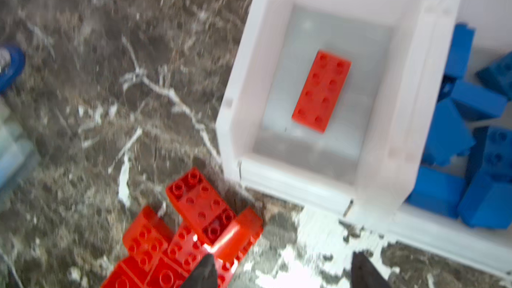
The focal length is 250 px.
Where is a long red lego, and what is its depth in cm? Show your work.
Position in the image: (329, 70)
Edges: (307, 126), (335, 56)
Apparent size = √((335 - 307)² + (126 - 56)²) = 75 px
Physical size ≈ 6.3 cm
Depth = focal length · physical size / apparent size = 250 · 6.3 / 75 = 21.0 cm
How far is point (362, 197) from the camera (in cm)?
17.4
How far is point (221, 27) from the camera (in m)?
0.259
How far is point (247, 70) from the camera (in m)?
0.168
